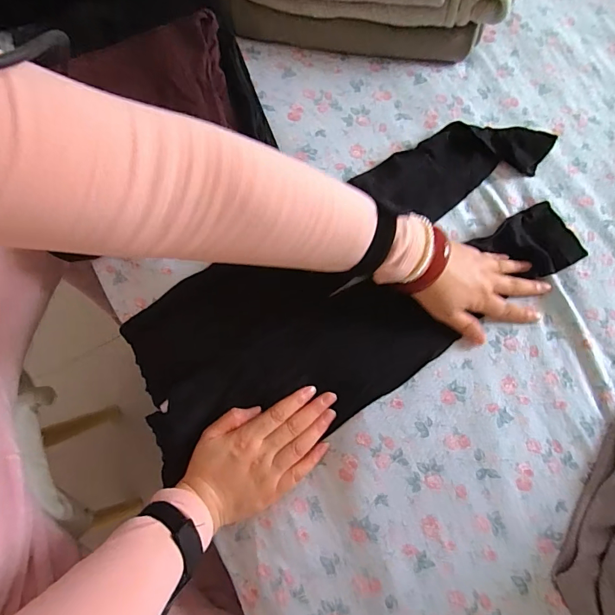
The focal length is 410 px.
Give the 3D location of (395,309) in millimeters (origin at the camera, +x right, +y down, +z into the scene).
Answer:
(92, 3, 423)

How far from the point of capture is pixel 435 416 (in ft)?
1.33

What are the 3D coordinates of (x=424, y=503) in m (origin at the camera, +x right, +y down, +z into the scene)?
(0.110, 0.184, 0.383)

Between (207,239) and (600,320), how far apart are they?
1.392 feet

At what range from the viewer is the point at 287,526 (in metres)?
0.39

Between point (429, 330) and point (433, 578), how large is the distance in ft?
0.75

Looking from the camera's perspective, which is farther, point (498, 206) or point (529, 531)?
point (498, 206)

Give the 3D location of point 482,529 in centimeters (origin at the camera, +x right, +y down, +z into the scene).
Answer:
(16.1, 20.5, 37.5)

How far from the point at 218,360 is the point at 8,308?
23.9 centimetres

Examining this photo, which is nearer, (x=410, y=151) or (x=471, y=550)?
(x=471, y=550)

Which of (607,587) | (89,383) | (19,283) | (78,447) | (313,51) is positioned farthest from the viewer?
(89,383)

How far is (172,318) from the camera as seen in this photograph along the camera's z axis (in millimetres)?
440

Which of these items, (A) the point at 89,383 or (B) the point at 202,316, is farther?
(A) the point at 89,383

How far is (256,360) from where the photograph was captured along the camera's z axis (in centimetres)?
42.8

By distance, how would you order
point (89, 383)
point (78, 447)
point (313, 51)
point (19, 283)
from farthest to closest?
point (89, 383)
point (78, 447)
point (313, 51)
point (19, 283)

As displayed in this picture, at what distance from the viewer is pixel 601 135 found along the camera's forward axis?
0.51 metres

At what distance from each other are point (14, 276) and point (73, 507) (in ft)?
0.93

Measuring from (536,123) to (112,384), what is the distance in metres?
0.89

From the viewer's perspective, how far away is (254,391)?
42.2 cm

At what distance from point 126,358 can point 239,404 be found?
0.57 meters

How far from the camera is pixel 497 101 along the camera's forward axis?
0.51m

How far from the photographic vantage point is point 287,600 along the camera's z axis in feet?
1.23

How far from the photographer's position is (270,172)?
0.27 m
